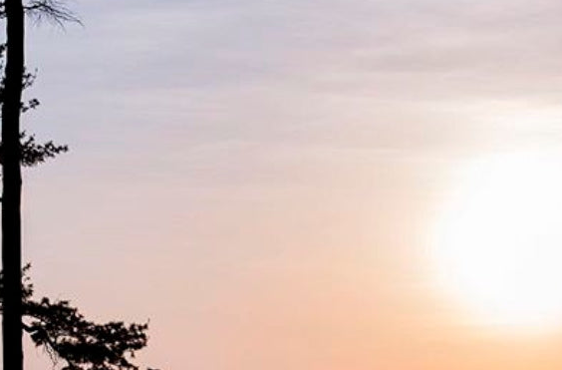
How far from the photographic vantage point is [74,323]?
95.8 feet

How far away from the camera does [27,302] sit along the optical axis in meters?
29.4

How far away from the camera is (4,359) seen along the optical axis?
25.8m

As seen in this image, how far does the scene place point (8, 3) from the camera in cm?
2670

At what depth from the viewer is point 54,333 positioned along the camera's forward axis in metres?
29.0

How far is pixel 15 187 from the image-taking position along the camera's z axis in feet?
84.7

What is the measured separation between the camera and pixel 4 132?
85.6 feet
